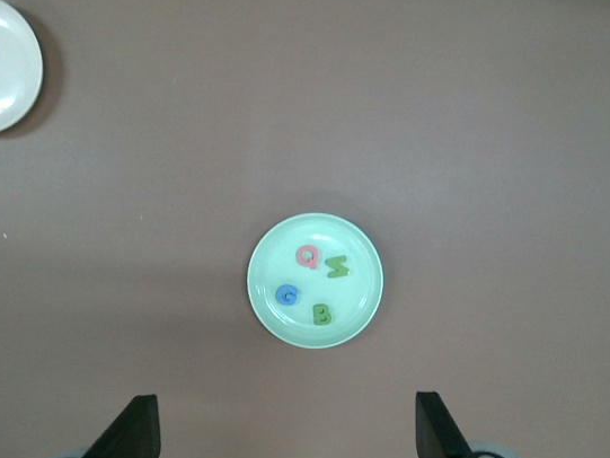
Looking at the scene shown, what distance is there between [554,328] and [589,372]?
89 millimetres

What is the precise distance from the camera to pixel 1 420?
688 millimetres

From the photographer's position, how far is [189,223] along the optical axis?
66.5 centimetres

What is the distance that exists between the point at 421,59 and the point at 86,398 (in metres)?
0.730

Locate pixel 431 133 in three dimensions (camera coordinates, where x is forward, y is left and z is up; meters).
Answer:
(0.647, -0.188, 0.141)

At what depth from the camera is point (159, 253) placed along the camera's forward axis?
0.668 m

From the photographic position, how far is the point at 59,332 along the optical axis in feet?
2.227

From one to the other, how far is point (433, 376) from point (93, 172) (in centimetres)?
60.5

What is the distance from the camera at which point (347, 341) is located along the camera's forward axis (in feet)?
2.167

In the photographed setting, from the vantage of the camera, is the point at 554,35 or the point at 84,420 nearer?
the point at 554,35

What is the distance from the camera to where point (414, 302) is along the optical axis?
2.147 feet

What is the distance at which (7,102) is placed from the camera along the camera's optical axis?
2.147 ft

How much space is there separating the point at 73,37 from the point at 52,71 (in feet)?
0.197

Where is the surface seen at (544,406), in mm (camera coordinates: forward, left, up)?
(650, -368, -274)

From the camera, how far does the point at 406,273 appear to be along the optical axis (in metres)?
0.654

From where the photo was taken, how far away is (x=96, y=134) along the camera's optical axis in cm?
66.7

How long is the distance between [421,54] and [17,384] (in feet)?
2.629

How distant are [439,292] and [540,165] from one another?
0.242 m

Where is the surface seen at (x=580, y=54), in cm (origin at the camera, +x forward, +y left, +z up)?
(63.4, -40.5, 25.6)
